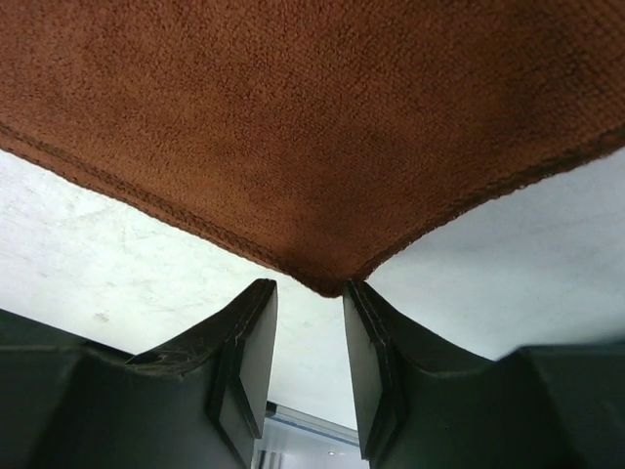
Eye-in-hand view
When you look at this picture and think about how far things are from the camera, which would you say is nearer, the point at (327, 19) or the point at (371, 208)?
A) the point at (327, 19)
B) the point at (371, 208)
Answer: A
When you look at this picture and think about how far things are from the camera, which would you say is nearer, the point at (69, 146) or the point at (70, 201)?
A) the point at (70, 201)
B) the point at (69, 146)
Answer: B
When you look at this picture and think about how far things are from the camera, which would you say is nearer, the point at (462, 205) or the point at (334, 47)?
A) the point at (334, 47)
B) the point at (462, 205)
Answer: A
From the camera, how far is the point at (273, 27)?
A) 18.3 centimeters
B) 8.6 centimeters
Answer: B
